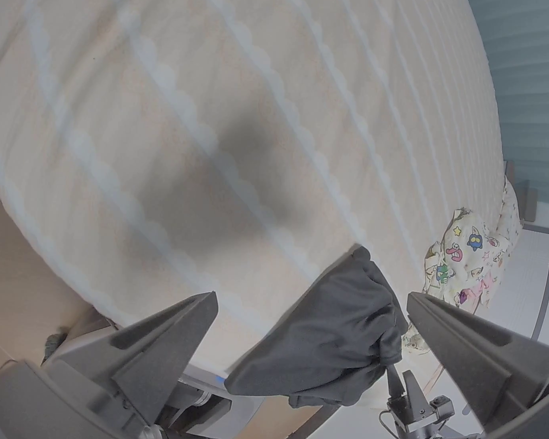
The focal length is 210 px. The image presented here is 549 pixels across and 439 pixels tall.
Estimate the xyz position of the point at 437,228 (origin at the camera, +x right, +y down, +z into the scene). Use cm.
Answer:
(34.6, 2.7, 36.0)

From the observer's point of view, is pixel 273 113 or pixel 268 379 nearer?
pixel 273 113

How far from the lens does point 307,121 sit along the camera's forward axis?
18.1cm

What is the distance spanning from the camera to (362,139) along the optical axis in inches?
8.48

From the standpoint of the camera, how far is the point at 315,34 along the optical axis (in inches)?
6.28

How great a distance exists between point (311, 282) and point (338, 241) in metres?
0.056

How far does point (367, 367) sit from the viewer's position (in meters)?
0.289

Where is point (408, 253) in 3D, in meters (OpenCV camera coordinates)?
(0.235, 0.066, 0.318)

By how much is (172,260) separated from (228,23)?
200 mm

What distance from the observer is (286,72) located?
6.32 inches

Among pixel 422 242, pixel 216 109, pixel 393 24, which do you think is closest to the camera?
pixel 216 109

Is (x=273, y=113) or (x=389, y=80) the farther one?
(x=389, y=80)

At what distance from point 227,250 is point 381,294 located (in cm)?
20.1

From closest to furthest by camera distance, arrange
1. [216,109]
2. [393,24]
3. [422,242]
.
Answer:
[216,109], [393,24], [422,242]

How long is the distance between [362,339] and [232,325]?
199mm

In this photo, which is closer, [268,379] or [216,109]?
[216,109]

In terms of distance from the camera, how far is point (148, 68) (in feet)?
0.385

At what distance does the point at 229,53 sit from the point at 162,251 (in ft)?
0.544

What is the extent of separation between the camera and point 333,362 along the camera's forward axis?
0.252 m

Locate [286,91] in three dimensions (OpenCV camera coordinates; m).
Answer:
(0.007, -0.115, 0.165)

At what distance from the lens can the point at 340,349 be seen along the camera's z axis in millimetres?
251

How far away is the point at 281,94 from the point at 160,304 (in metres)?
0.209

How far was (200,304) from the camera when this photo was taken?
0.085 m
